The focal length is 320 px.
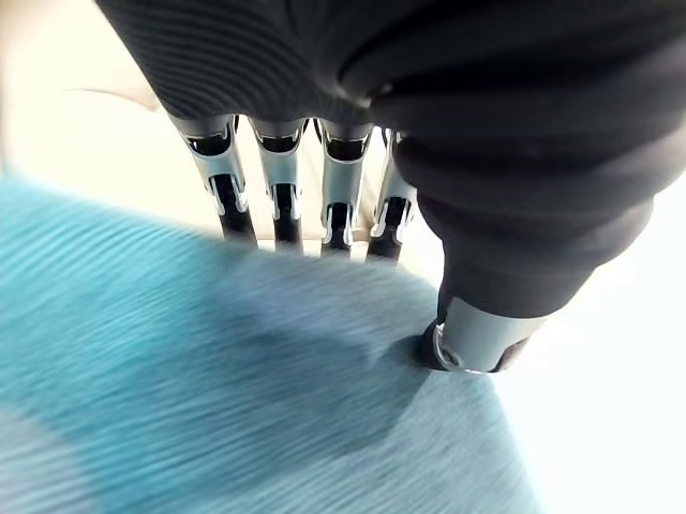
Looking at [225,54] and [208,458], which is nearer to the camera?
[225,54]

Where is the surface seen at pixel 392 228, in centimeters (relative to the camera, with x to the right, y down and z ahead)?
(1.8, -1.7, 14.5)

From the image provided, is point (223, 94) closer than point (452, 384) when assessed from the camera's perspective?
Yes

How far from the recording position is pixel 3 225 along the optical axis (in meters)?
0.112

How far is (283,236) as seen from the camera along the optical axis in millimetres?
173

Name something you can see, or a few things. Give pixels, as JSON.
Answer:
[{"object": "blue-teal ribbed cushion", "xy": [213, 386]}]

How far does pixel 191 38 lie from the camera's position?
0.205 ft

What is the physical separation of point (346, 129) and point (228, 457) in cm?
11.4

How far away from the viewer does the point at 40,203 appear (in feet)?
0.399

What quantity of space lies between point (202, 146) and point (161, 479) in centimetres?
10.9

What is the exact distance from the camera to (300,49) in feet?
0.203

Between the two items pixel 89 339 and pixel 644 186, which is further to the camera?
pixel 89 339

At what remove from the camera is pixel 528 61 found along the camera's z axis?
0.045 metres

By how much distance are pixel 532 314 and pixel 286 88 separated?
0.081 metres

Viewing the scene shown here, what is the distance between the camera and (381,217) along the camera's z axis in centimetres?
14.6

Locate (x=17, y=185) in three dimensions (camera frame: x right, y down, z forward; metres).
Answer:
(-0.123, -0.030, 0.118)

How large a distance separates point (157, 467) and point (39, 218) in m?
0.100

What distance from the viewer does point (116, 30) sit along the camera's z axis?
2.58 inches
